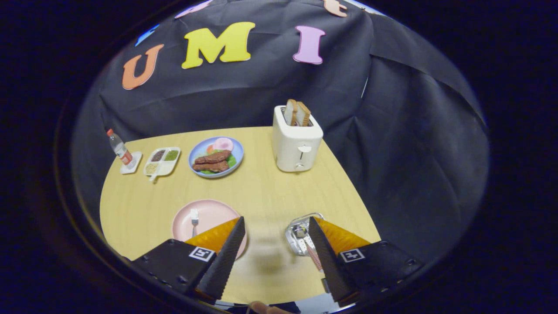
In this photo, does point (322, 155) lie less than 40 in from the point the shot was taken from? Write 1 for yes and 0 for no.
1

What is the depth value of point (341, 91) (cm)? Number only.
67.6

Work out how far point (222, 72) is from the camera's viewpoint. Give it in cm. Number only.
47.7

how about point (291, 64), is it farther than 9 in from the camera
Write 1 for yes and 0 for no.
1

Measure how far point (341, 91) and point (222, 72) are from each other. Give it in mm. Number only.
657

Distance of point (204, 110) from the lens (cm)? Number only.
58.8

